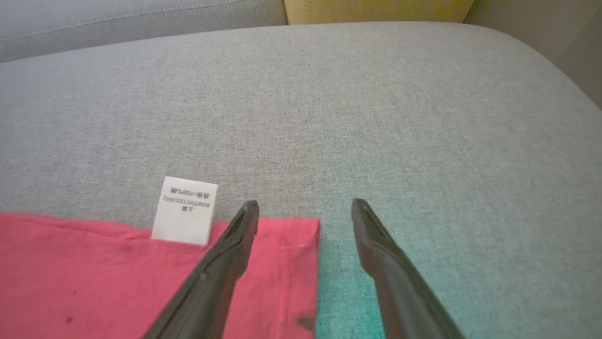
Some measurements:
To grasp the white label, the gripper must open about 1.1 inches.
The distance between the lens and the cloth at pixel column 92, row 277 is 4.3 inches.
Of the yellow cushion and the white label, the lower depth value goes to the white label.
